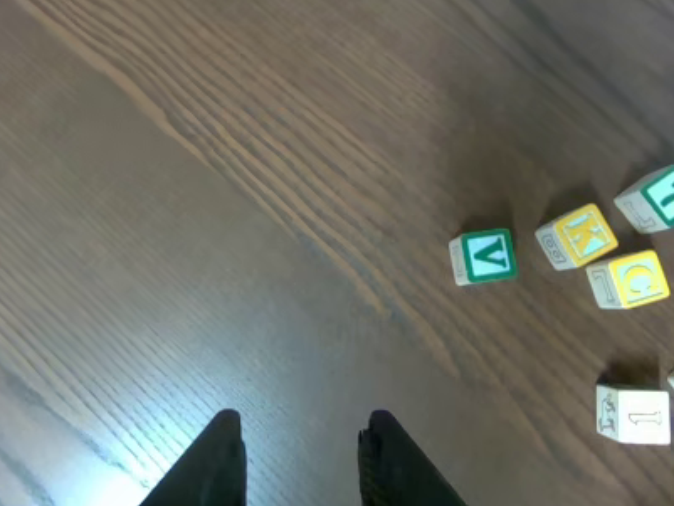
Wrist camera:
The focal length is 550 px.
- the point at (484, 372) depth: 36 centimeters
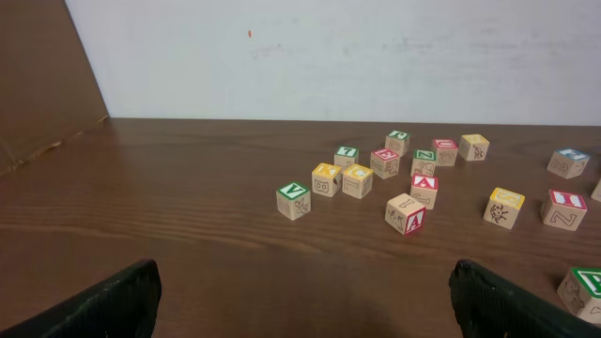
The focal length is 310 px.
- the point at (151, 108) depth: 66 centimeters
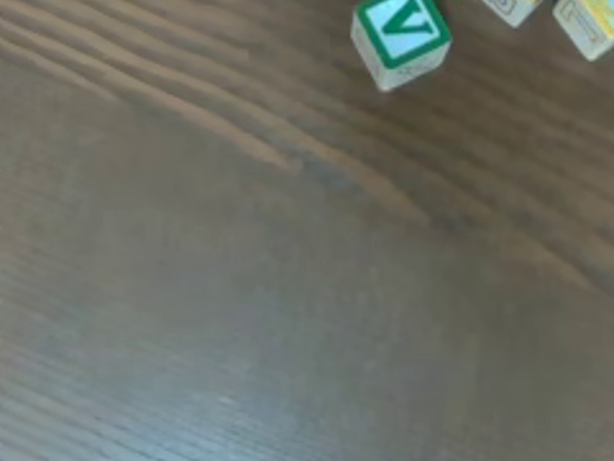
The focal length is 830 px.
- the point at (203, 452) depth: 34 centimeters
